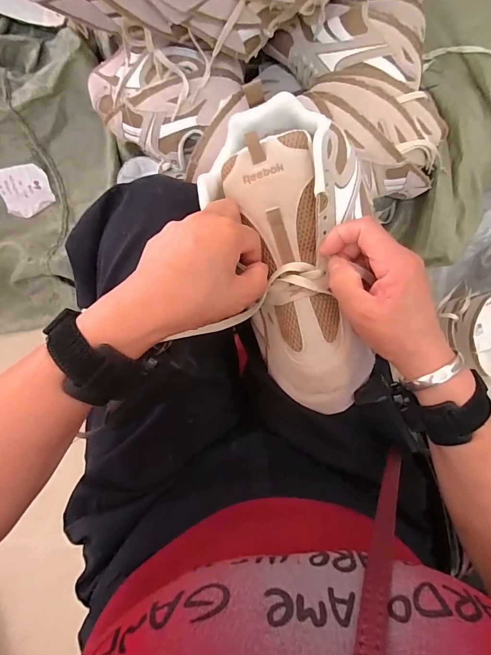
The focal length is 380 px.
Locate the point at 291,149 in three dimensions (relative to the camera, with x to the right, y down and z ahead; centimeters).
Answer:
(3.6, -13.8, 28.4)

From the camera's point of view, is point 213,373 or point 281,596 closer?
point 281,596

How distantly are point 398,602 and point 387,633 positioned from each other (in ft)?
0.051

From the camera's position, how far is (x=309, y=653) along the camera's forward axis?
164 millimetres

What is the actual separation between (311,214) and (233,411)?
0.647ft

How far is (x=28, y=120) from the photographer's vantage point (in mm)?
671

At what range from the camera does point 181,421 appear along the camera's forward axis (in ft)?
1.166

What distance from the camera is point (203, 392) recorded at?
36.5cm

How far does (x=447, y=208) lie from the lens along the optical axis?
507 millimetres

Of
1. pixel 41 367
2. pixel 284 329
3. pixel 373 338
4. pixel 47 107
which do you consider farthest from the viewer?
pixel 47 107

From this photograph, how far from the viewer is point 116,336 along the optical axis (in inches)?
8.96

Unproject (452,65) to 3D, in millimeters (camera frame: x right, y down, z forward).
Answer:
(301, -381, 511)

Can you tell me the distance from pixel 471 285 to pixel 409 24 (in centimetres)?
46.5

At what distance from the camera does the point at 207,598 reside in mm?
177

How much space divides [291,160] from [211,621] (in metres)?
0.284

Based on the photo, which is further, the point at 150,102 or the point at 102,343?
the point at 150,102

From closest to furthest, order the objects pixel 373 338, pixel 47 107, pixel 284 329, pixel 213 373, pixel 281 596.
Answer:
pixel 281 596 → pixel 373 338 → pixel 284 329 → pixel 213 373 → pixel 47 107

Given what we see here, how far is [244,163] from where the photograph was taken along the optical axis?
0.974 feet

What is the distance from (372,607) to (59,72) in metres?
0.806

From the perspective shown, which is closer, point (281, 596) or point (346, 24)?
point (281, 596)

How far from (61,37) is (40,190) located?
0.274 metres

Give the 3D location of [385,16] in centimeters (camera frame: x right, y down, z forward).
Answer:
(15.7, -34.7, 39.4)

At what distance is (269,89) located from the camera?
515 millimetres
